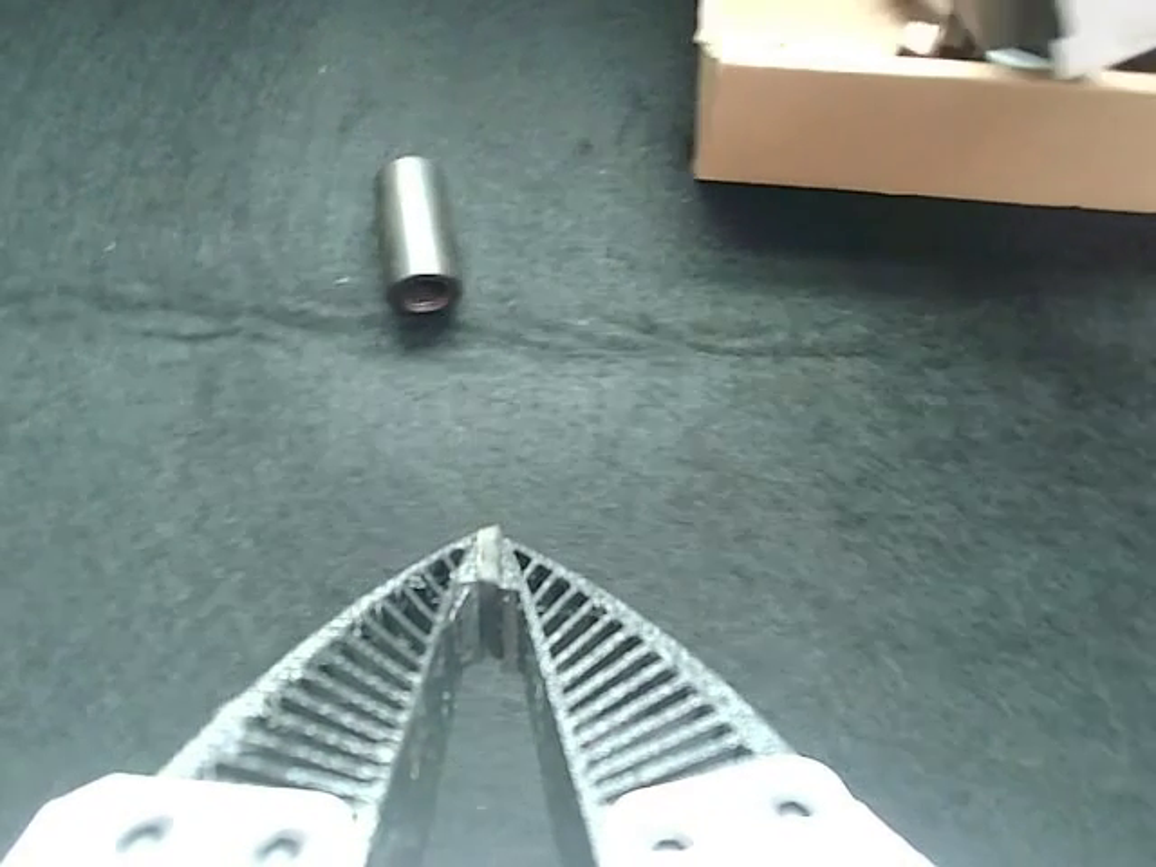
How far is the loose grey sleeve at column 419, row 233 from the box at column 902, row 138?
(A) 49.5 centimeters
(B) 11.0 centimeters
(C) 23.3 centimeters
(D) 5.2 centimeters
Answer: B
